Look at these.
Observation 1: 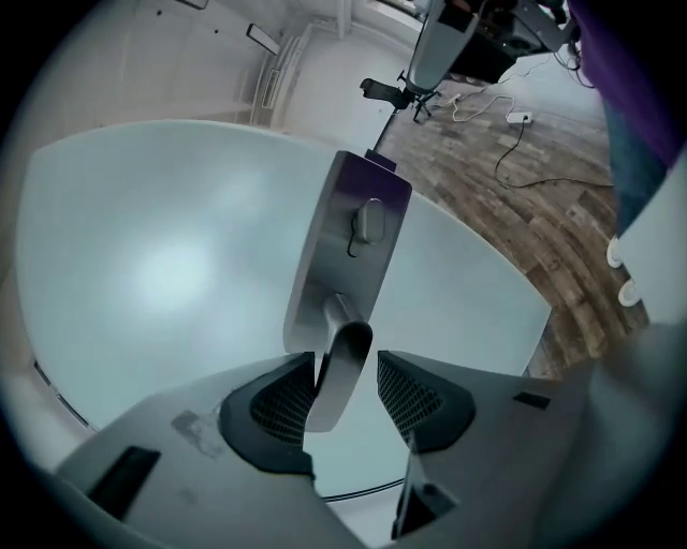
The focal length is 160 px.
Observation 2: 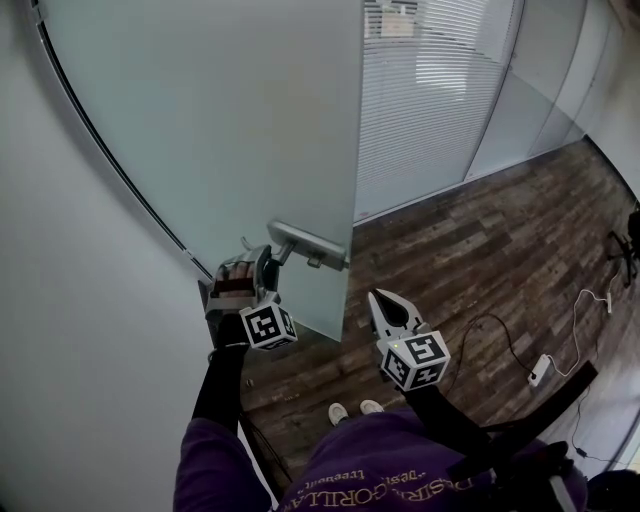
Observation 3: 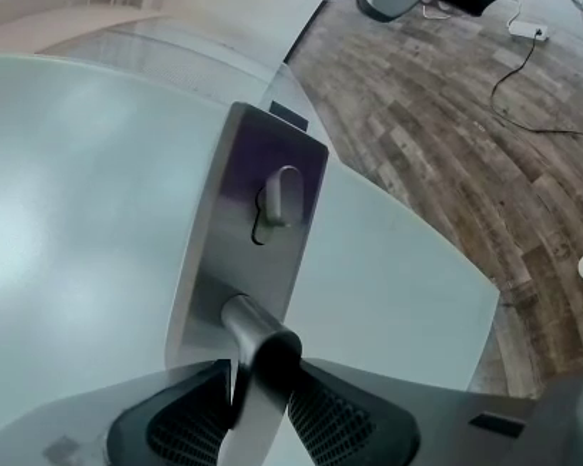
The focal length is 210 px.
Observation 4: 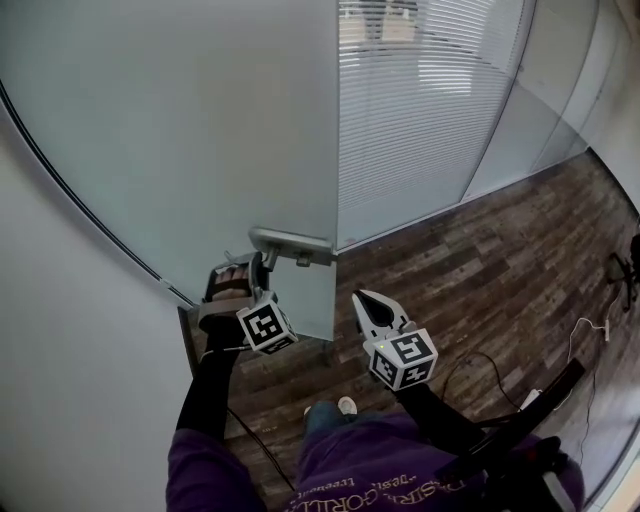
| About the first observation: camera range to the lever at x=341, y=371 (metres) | 0.083 |
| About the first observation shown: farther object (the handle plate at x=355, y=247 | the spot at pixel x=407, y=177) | spot at pixel x=407, y=177 |
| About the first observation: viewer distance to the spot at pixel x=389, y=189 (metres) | 0.114 |
